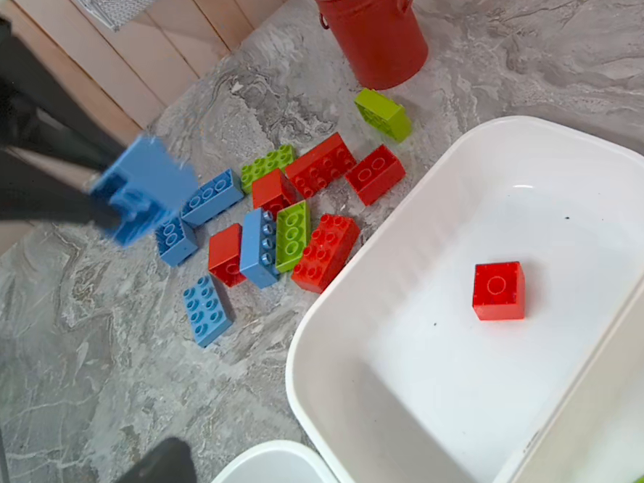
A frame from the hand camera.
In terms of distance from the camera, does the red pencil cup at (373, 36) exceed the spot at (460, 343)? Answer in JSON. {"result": true}
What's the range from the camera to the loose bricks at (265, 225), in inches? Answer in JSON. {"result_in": 18.8}
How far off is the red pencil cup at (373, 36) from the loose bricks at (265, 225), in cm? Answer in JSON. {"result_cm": 21.3}
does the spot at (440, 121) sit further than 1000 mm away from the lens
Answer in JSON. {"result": false}
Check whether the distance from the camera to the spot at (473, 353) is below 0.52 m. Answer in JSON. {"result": true}
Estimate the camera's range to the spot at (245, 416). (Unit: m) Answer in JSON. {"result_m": 0.412}
